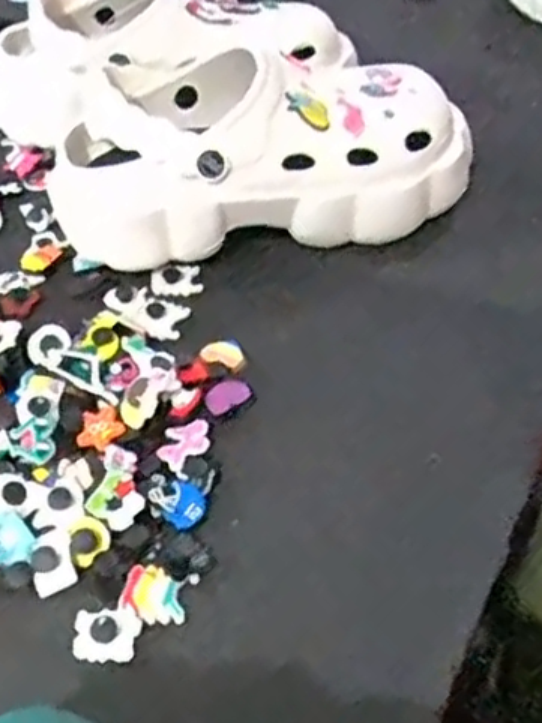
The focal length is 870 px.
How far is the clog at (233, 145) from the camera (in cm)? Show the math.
Opposite edges: (45, 179), (470, 131)
Real size ~ 27.3 cm
Size in pixels = sqrt((470 - 45)**2 + (179 - 131)**2) = 428 px
Distance = focal length * real size / size in pixels = 870 * 27.3 / 428 = 55.5 cm
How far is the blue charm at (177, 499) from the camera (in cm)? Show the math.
Opposite edges: (148, 501), (208, 501)
Real size ~ 2.8 cm
Size in pixels = 208 - 148 = 60 px
Distance = focal length * real size / size in pixels = 870 * 2.8 / 60 = 40.6 cm
